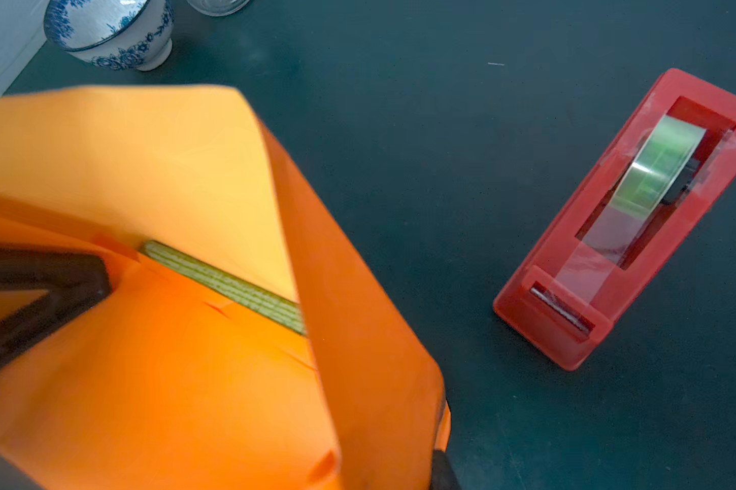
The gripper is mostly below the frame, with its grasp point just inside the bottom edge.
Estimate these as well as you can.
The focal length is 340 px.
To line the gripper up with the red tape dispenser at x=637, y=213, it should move 0.120 meters right and 0.036 meters up.
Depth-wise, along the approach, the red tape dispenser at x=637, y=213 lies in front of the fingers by 0.104 meters.
